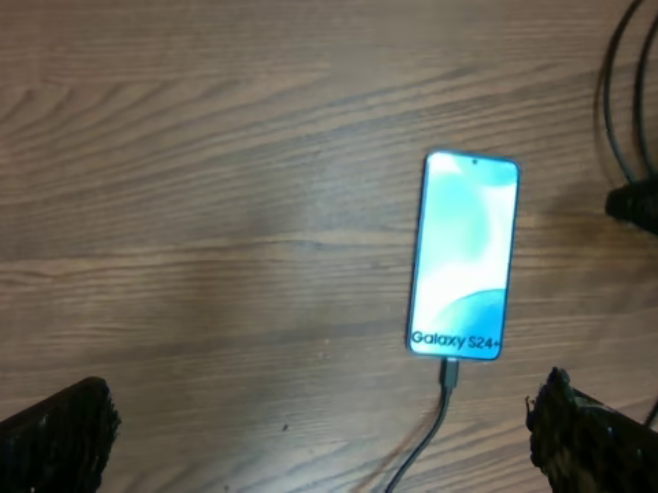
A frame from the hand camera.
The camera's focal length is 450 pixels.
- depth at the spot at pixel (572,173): 361 mm
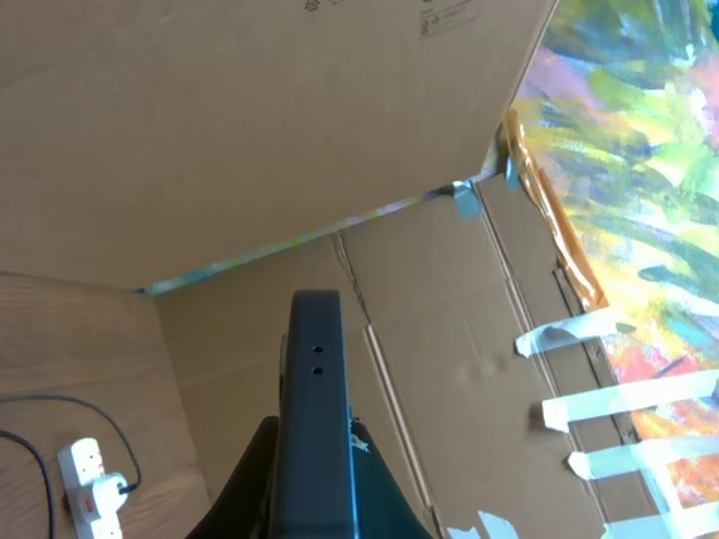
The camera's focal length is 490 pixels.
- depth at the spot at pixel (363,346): 1019 mm
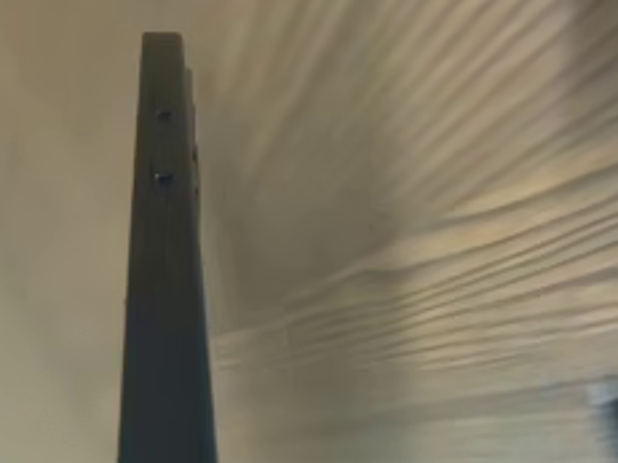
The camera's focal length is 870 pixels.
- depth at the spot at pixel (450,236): 342 mm
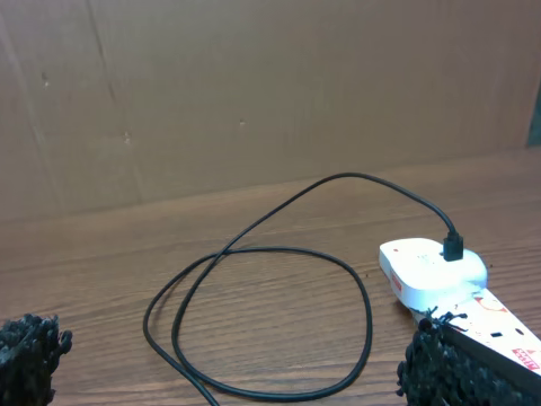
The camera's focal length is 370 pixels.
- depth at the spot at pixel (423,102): 604 mm
